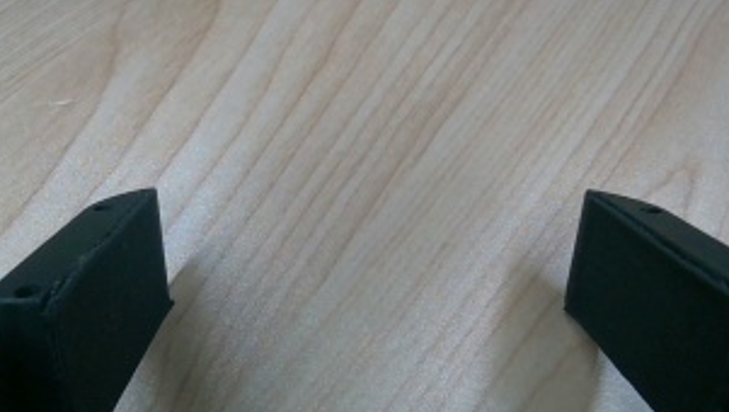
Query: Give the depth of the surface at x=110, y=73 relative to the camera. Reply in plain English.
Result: The image puts the surface at x=110, y=73 at a depth of 0.122 m.
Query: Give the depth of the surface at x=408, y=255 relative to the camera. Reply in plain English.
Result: The image puts the surface at x=408, y=255 at a depth of 0.106 m.
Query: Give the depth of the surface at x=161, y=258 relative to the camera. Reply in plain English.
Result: The image puts the surface at x=161, y=258 at a depth of 0.086 m.
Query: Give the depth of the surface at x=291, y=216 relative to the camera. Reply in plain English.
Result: The image puts the surface at x=291, y=216 at a depth of 0.108 m.
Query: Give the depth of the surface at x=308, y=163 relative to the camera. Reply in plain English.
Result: The image puts the surface at x=308, y=163 at a depth of 0.114 m.
